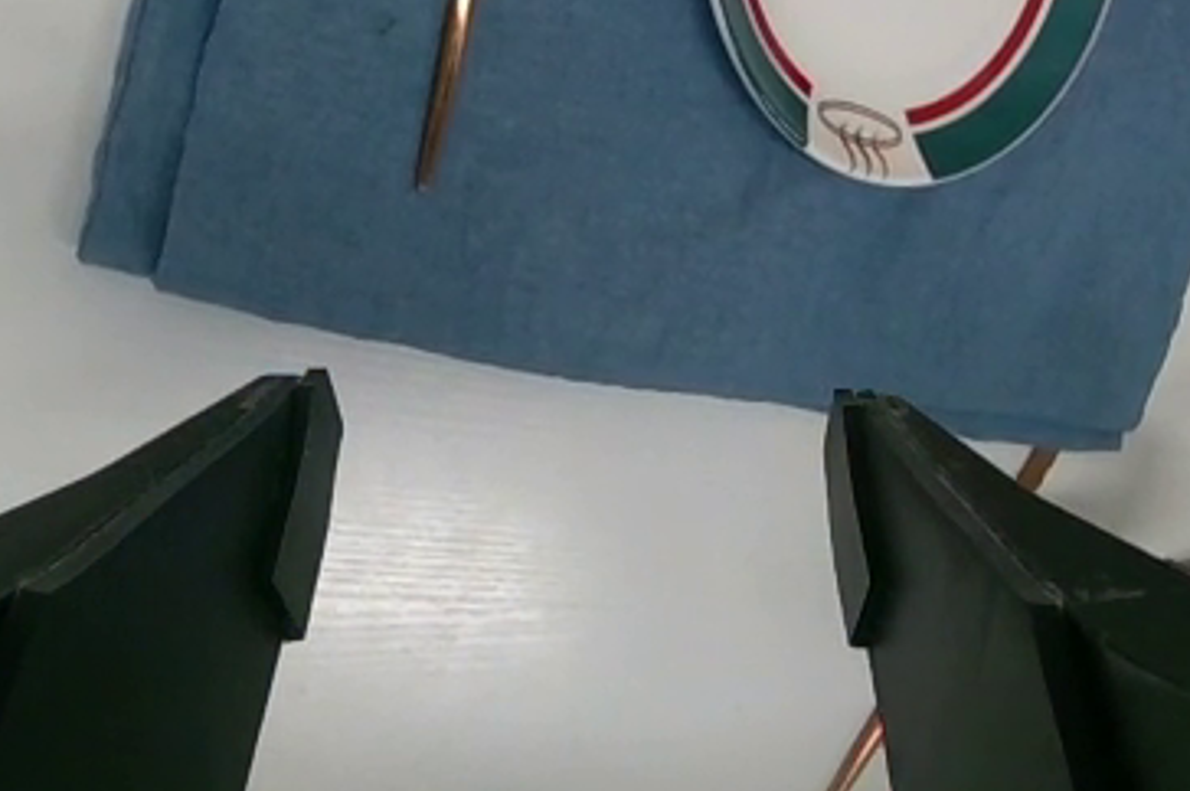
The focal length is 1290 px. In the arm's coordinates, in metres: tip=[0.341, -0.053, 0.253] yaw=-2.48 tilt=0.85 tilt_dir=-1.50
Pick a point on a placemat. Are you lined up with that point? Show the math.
Placemat: pixel (658, 227)
Where the gripper would land, going straight down: (141, 177)
Gap right in the image ≈ 0.165 m
Gap up in the image ≈ -0.028 m
Image right, in the arm's axes = (cos(yaw), sin(yaw)) = (cos(-2.48), sin(-2.48)) = (-0.789, -0.614)
Image up, in the arm's axes = (-sin(yaw), cos(yaw)) = (0.614, -0.789)
Move = gap right × image right + gap up × image up = 0.165 × (-0.789, -0.614) + (-0.028) × (0.614, -0.789) = (-0.147, -0.079) m
Goal = tip + move = (0.341, -0.053) + (-0.147, -0.079) = (0.194, -0.132) m
Length of the move = √((-0.147)² + (-0.079)²) = 0.167 m
Lined up (within 0.02 m)? 0.167 ≥ 0.02, so no
